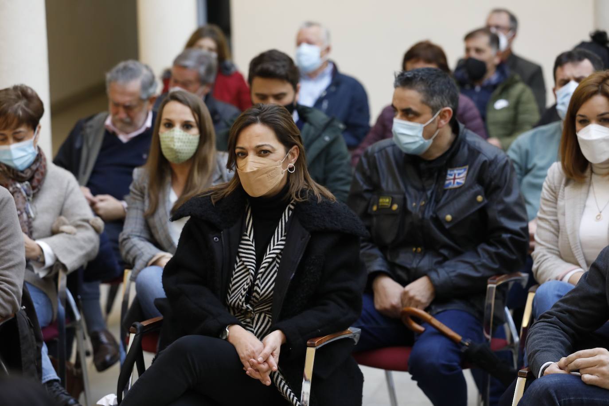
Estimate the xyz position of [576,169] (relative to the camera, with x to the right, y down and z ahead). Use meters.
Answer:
(1.16, -0.14, 7.54)

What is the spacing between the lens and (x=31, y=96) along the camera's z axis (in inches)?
324

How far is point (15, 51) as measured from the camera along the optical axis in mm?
9375

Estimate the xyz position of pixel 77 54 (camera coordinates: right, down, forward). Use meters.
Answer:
(-3.10, -2.02, 24.09)

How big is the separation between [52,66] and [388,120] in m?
12.9

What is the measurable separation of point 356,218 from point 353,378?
0.63m

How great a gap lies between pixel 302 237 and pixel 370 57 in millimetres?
11099

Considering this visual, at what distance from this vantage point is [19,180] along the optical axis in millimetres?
8344

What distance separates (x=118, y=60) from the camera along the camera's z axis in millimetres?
25250

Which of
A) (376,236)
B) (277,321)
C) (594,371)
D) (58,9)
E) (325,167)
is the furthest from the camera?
(58,9)

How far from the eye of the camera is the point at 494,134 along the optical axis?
11.8 m

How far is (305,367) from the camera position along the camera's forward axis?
626 centimetres

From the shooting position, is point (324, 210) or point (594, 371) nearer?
point (594, 371)

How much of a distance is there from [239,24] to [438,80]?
1038cm

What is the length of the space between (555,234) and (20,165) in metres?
2.50

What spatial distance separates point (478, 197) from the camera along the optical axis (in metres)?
7.96

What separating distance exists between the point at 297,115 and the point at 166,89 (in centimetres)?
315

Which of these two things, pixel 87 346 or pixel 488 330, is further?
pixel 87 346

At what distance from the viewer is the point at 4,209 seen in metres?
6.90

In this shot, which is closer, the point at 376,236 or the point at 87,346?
the point at 376,236

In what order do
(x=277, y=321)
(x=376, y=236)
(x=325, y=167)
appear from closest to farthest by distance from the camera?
(x=277, y=321) → (x=376, y=236) → (x=325, y=167)

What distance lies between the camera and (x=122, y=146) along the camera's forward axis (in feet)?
35.5

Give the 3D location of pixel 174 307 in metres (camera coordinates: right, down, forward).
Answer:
(-0.50, 0.40, 6.78)
